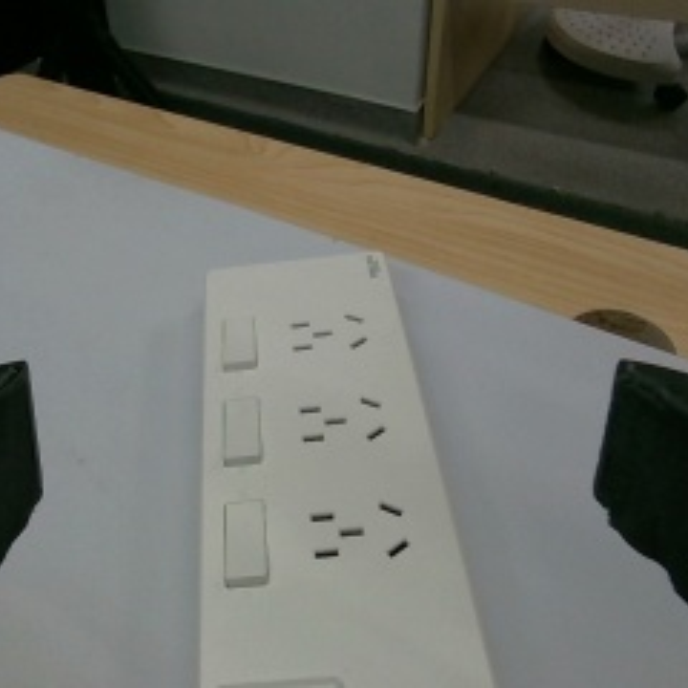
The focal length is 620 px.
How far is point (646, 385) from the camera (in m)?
0.085
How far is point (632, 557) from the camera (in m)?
0.214
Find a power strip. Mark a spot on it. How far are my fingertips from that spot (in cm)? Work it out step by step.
Where the fingertips would meet: pixel (311, 391), depth ≈ 11.2 cm
Power strip: pixel (336, 606), depth ≈ 19.0 cm
Forward = object depth - fingertip depth = 19.0 - 11.2 = 7.8 cm
Right of the fingertips ≈ 1.4 cm
Down from the fingertips ≈ 7.2 cm
Distance = sqrt(forward^2 + right^2 + down^2) = sqrt(7.8^2 + 1.4^2 + 7.2^2) = 10.7 cm
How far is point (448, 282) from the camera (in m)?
0.307
